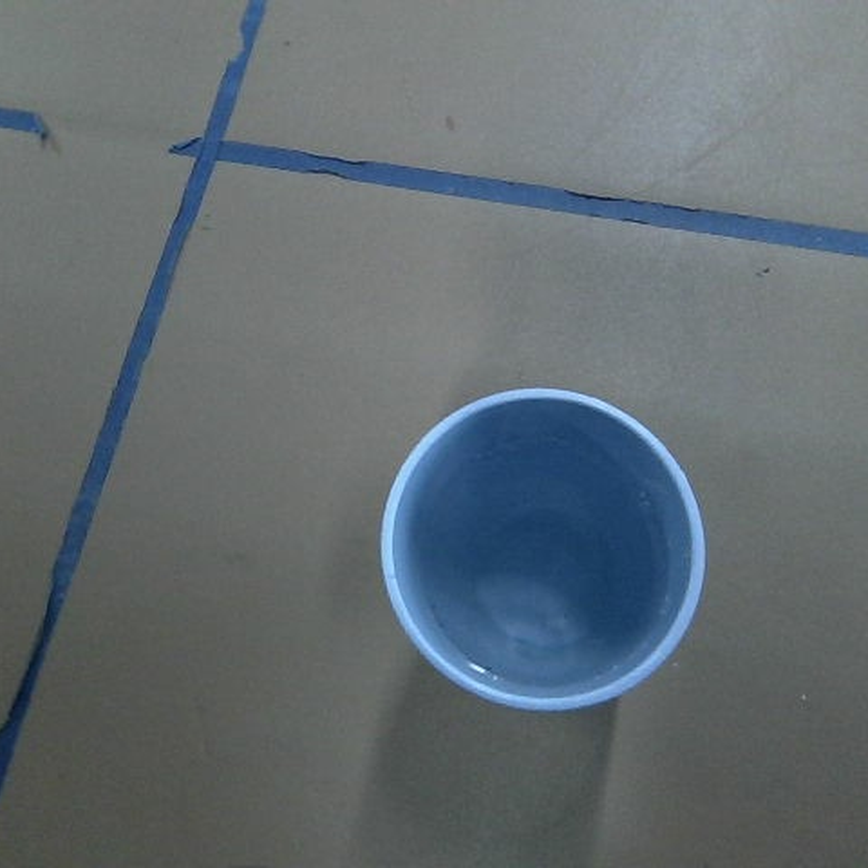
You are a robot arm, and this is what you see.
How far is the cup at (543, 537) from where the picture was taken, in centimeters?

29.3 centimeters

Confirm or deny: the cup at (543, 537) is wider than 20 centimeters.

no

